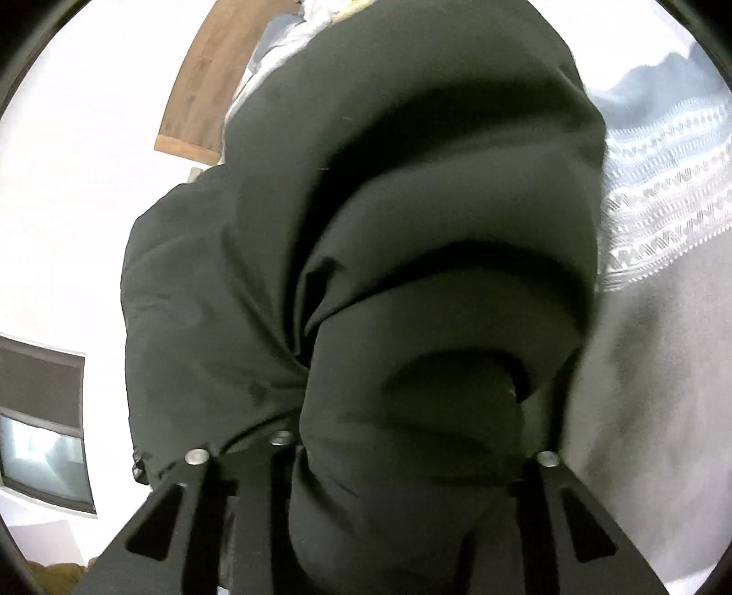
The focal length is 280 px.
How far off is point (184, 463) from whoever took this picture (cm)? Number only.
6
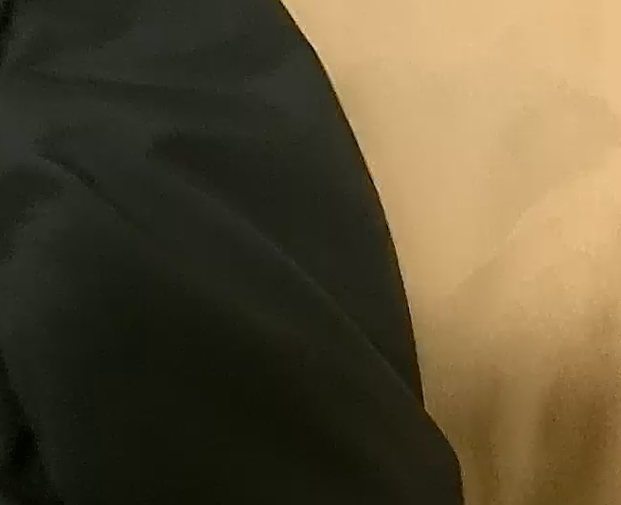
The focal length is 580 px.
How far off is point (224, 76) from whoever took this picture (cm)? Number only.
10
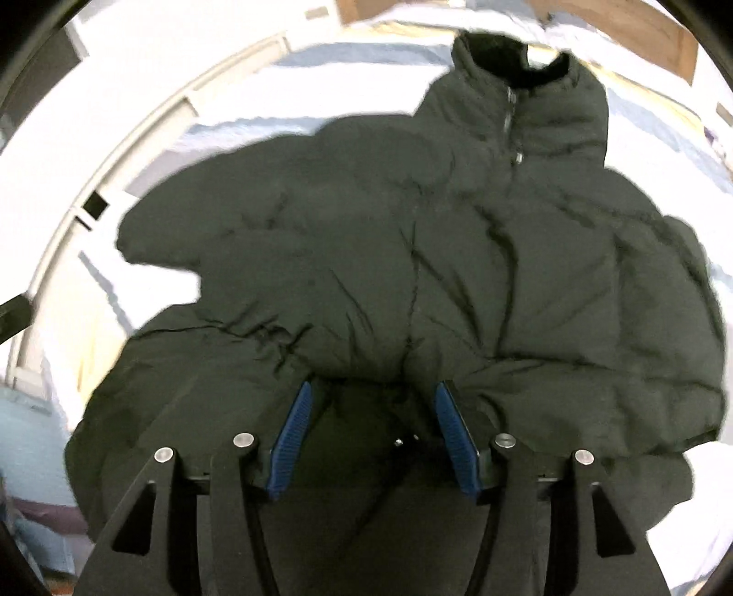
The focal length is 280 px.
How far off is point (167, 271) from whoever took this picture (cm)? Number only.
30
